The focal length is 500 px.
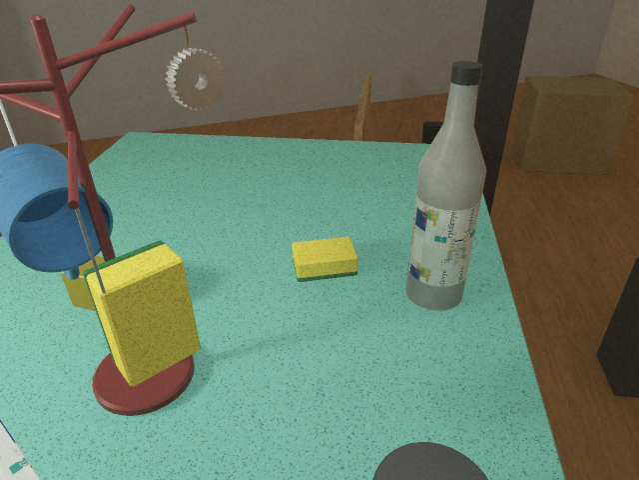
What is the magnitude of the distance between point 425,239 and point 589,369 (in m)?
1.221

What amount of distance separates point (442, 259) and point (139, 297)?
0.373 metres

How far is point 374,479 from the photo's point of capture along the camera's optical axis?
1.035 ft

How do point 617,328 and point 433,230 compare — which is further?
point 617,328

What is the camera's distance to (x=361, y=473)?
1.513 feet

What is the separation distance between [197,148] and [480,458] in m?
0.859

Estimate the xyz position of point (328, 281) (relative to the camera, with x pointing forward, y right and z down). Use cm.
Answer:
(69.9, 1.3, 5.8)

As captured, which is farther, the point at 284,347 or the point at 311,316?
the point at 311,316

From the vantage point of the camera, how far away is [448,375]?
1.825ft

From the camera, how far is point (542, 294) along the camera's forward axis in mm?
1814

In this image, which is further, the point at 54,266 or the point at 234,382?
the point at 234,382

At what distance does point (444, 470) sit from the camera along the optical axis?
12.57 inches

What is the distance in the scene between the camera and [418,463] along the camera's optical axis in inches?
12.74

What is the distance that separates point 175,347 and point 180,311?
3.3 centimetres

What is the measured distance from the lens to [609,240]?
6.888ft

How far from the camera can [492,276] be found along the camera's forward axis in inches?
27.71

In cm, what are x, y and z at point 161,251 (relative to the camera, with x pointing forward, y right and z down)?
(37.0, -11.8, 0.9)
